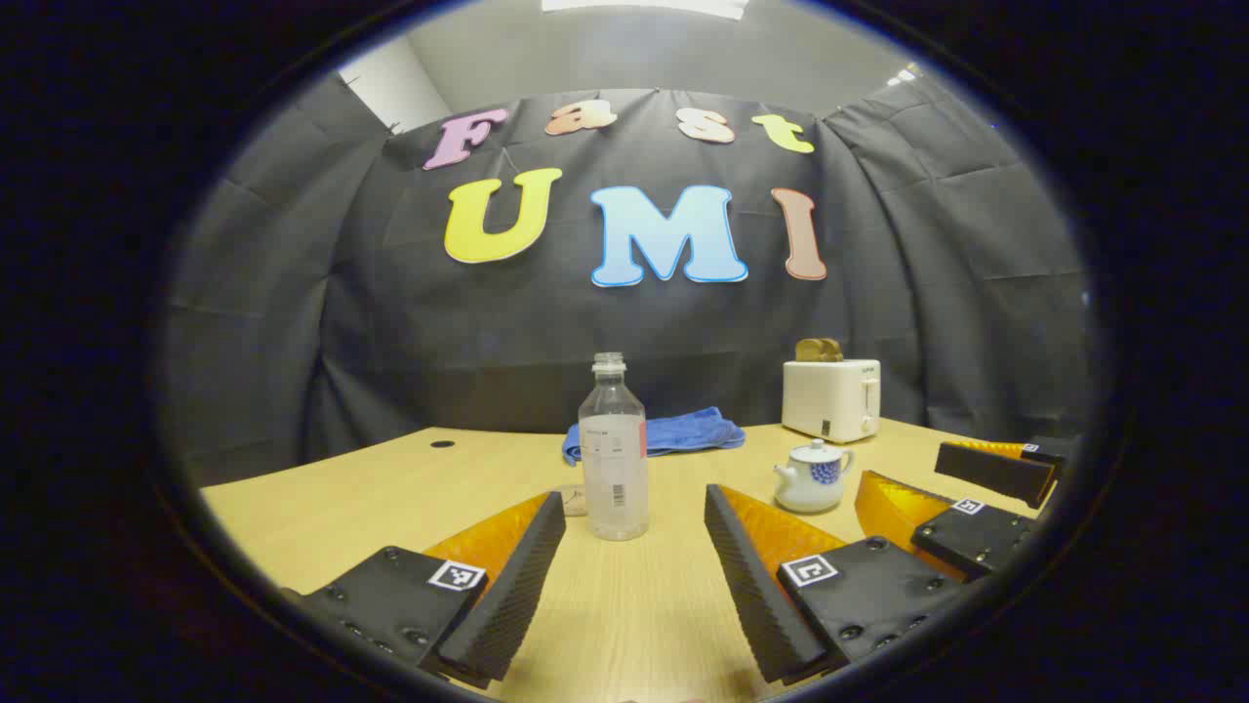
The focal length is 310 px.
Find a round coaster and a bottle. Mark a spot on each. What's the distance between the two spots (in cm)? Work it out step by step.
Round coaster: pixel (570, 491), depth ≈ 40.6 cm
Bottle: pixel (613, 413), depth ≈ 27.4 cm
Offset in the image plane ≈ 17.6 cm
Depth offset = 40.6 - 27.4 = 13.2 cm
Distance = sqrt(offset in the image plane^2 + depth offset^2) = sqrt(17.6^2 + 13.2^2) = 22.0 cm
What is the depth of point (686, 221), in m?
0.746
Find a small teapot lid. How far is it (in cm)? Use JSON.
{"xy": [813, 452], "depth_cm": 29.6}
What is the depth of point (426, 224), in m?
0.736
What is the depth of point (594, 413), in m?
0.276
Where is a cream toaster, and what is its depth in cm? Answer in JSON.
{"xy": [830, 396], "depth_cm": 50.8}
